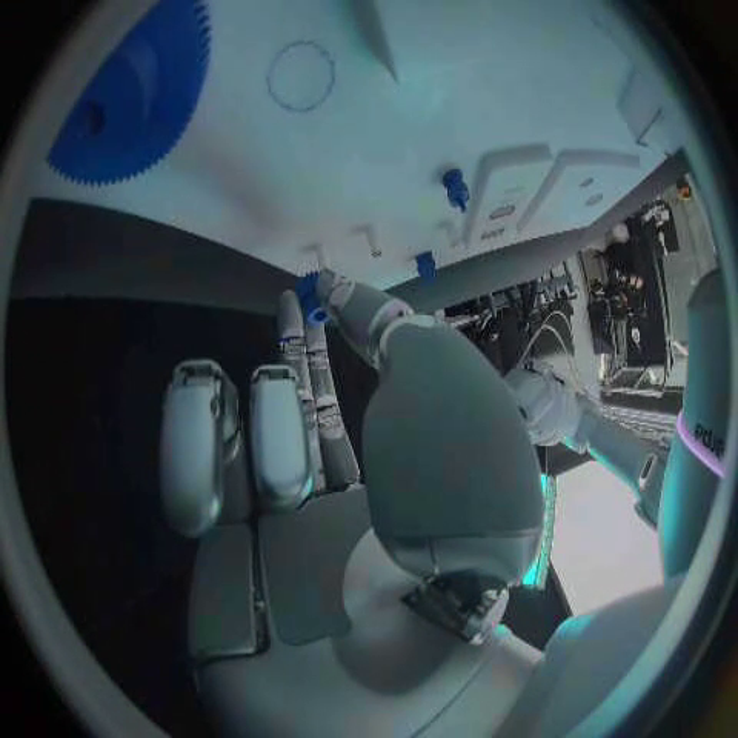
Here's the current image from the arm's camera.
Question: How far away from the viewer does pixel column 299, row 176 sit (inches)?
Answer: 3.3 inches

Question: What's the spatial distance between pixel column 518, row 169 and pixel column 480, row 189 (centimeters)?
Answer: 3.0 centimeters

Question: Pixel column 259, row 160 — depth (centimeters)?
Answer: 6.7 centimeters

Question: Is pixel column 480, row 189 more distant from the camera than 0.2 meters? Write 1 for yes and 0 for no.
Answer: 0

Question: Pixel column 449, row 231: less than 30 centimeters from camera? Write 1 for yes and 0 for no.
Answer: 1

